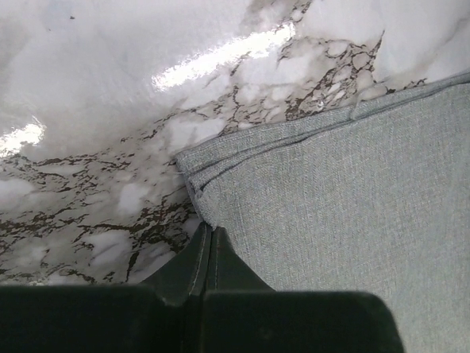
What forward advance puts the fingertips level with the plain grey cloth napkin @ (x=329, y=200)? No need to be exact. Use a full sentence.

The gripper's remaining advance to be level with the plain grey cloth napkin @ (x=329, y=200) is 3 cm.

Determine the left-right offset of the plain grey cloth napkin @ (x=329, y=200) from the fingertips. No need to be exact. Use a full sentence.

The lateral move that lines the hand up with the plain grey cloth napkin @ (x=329, y=200) is 7 cm to the right.

